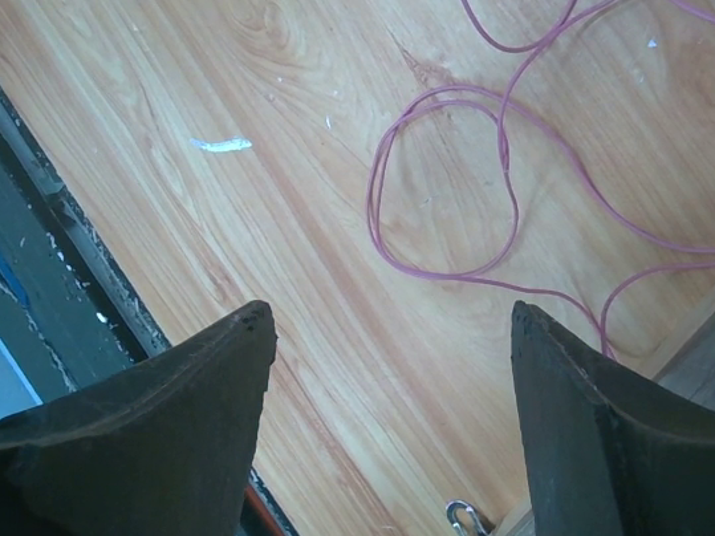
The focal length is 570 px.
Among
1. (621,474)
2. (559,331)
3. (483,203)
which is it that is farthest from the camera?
(483,203)

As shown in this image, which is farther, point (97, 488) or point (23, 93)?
point (23, 93)

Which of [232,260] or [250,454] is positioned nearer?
[250,454]

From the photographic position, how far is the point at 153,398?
8.9 centimetres

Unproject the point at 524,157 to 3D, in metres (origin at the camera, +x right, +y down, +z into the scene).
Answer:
(0.050, -0.033, 0.165)

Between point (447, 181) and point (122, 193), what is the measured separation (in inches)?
6.87

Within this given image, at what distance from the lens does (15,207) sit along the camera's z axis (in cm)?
34.1

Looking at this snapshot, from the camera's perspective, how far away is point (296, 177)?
0.714 ft

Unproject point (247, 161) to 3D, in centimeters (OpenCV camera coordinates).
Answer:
(-4.3, -4.3, 22.9)

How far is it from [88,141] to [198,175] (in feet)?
0.248

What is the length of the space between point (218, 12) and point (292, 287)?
10.9cm

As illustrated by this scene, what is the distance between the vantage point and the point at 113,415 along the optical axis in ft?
0.264

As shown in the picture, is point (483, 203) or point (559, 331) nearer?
point (559, 331)

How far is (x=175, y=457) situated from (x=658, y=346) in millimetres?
135

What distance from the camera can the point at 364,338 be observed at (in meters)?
0.227

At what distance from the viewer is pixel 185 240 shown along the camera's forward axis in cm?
26.9

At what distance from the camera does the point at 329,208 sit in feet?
0.702

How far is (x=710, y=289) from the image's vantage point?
0.147 m

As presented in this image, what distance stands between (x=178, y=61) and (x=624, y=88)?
17.1cm

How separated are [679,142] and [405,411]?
0.141 metres

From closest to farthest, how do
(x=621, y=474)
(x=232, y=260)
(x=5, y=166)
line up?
(x=621, y=474) < (x=232, y=260) < (x=5, y=166)

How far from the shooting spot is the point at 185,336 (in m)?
0.295

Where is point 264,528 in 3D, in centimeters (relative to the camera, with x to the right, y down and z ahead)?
(-5.0, 14.2, 32.0)
